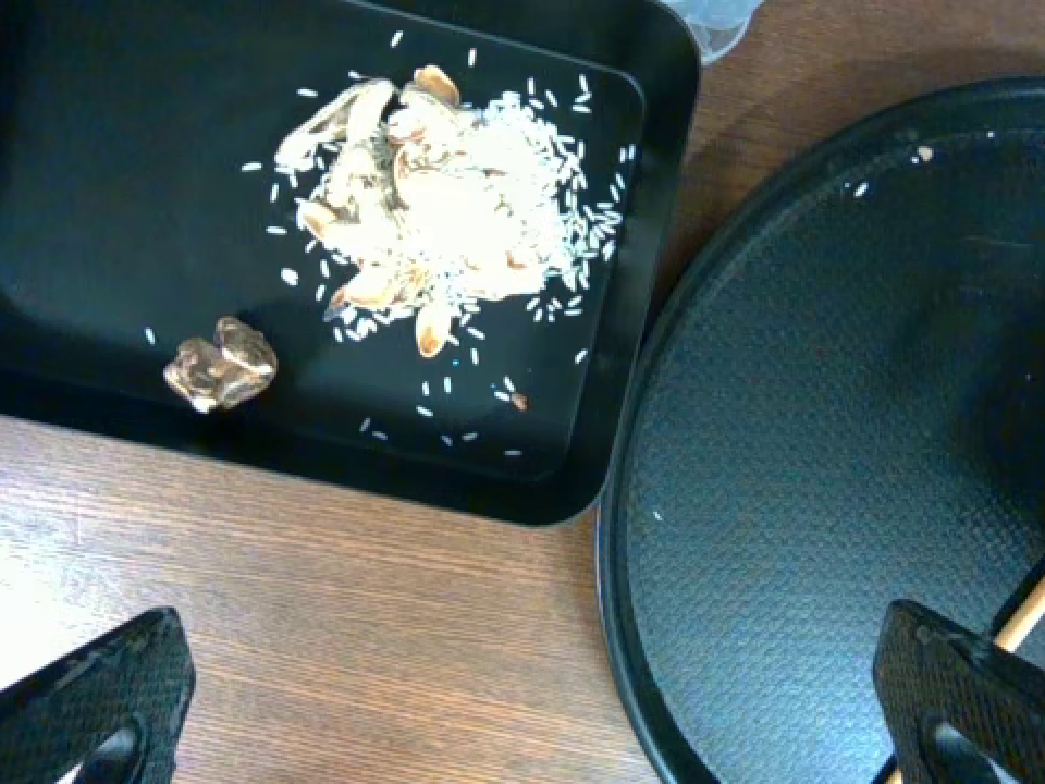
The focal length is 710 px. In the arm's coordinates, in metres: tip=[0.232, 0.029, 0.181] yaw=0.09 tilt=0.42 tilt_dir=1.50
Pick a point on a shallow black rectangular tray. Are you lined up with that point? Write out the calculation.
Shallow black rectangular tray: pixel (55, 123)
Going straight down, the gripper lands at: (502, 460)
Error right in the picture ≈ -0.167 m
Error up in the picture ≈ 0.127 m
Picture right, in the arm's axes = (cos(yaw), sin(yaw)) = (cos(0.09), sin(0.09)) = (0.996, 0.090)
Picture up, in the arm's axes = (-sin(yaw), cos(yaw)) = (-0.090, 0.996)
Move = error right × picture right + error up × picture up = -0.167 × (0.996, 0.090) + 0.127 × (-0.090, 0.996) = (-0.178, 0.111) m
New position = tip + move = (0.232, 0.029) + (-0.178, 0.111) = (0.054, 0.140) m
Length of the move = √((-0.178)² + 0.111²) = 0.210 m
Lined up (within 0.02 m)? 0.210 ≥ 0.02, so no
